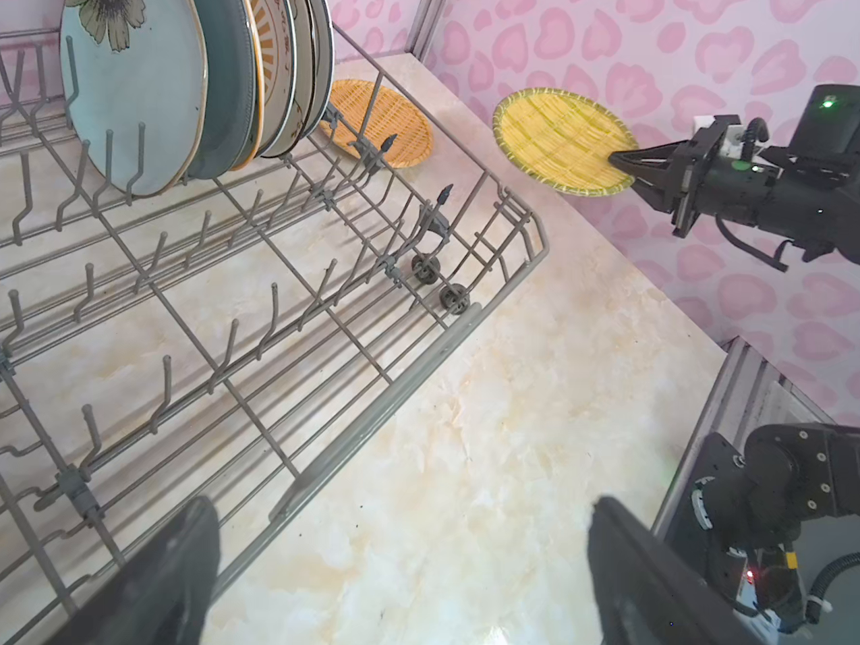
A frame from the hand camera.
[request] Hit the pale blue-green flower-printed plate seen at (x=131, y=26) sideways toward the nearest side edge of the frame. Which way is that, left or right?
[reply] Left
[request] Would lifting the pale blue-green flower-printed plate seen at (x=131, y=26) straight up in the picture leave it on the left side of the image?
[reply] Yes
